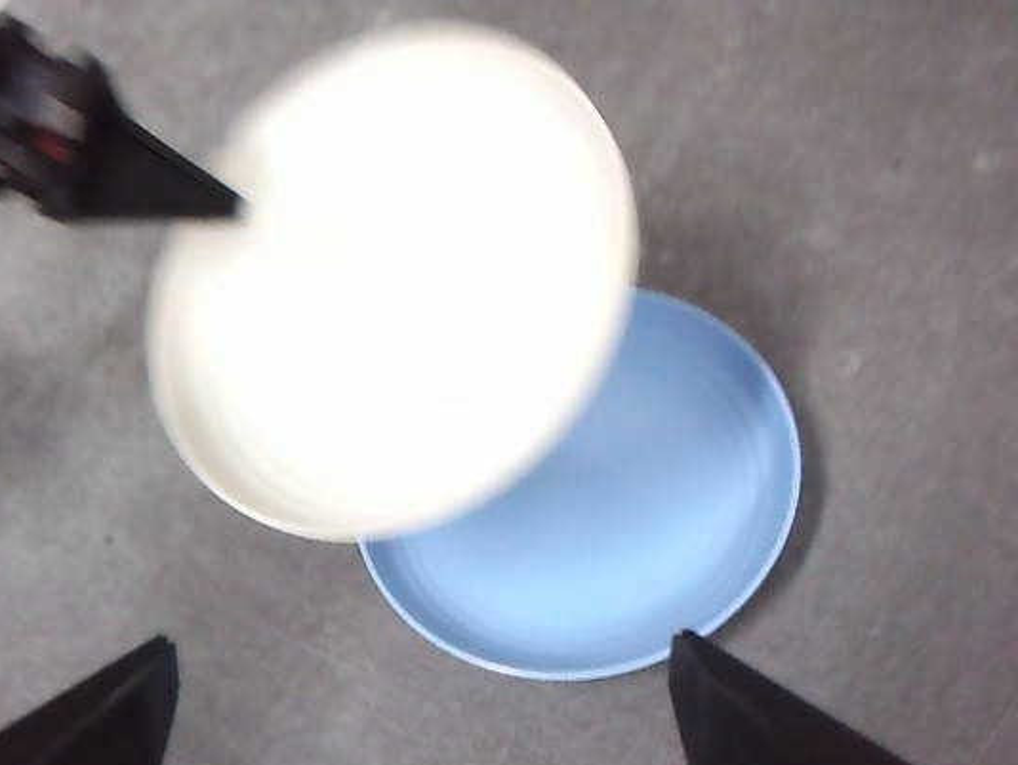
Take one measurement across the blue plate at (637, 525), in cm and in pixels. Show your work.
Real size ≈ 18.6 cm
Opposite edges: (461, 659), (774, 373)
Apparent size = √((774 − 461)² + (659 − 373)²) = 424 px
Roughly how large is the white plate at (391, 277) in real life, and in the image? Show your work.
Real size ≈ 19.8 cm
Opposite edges: (261, 524), (533, 51)
Apparent size = √((533 − 261)² + (524 − 51)²) = 546 px
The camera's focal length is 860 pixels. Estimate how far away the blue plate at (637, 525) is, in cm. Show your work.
Distance = focal length × real size ÷ apparent size = 860 × 18.6 ÷ 424 = 37.7 cm
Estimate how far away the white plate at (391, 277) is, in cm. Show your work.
Distance = focal length × real size ÷ apparent size = 860 × 19.8 ÷ 546 = 31.2 cm
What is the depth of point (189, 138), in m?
0.633
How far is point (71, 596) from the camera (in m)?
0.456
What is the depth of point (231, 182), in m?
0.362
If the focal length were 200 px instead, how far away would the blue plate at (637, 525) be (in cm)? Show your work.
Distance = focal length × real size ÷ apparent size = 200 × 18.6 ÷ 424 = 8.8 cm
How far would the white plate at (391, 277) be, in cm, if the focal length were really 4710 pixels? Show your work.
Distance = focal length × real size ÷ apparent size = 4710 × 19.8 ÷ 546 = 170.8 cm
